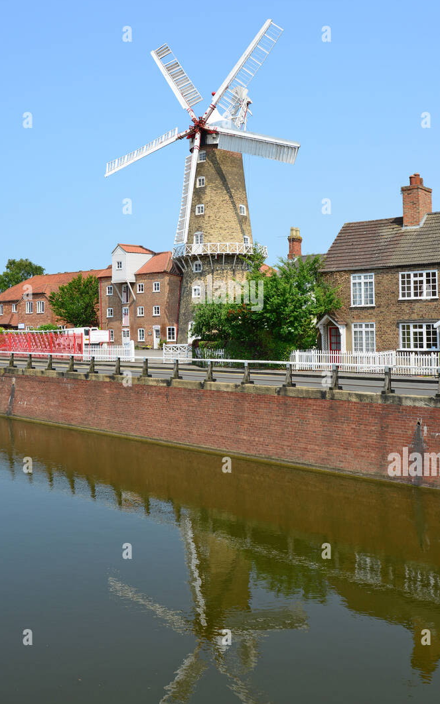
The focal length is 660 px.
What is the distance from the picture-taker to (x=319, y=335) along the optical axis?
134 feet

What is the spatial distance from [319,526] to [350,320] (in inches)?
917

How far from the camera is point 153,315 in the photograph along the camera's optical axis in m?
62.8

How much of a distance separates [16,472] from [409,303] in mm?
22582

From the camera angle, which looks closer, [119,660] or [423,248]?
[119,660]

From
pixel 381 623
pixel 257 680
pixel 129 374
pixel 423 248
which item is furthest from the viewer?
pixel 423 248

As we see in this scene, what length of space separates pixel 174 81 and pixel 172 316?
21.0m

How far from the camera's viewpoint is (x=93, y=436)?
100 ft

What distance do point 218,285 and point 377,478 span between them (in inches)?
1153

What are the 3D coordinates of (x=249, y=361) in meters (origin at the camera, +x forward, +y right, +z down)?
(23.23, 1.02, 0.33)

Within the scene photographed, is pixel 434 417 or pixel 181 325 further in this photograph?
pixel 181 325

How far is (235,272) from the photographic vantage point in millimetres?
47851

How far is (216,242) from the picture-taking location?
4709 centimetres

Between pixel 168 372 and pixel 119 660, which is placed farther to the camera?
pixel 168 372

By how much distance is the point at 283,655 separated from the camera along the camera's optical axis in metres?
10.7

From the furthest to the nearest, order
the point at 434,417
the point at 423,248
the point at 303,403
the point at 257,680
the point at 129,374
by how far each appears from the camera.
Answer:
the point at 423,248, the point at 129,374, the point at 303,403, the point at 434,417, the point at 257,680

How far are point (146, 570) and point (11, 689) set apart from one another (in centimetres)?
485

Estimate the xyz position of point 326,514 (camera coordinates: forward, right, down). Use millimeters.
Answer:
(17824, 2829, 4315)

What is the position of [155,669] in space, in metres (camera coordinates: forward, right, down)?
(10.35, -0.98, 4.84)

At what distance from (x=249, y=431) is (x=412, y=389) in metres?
5.94

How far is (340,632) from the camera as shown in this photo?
1149 centimetres

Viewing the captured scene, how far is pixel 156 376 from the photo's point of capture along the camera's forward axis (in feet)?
96.2

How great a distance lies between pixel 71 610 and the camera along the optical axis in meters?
12.5
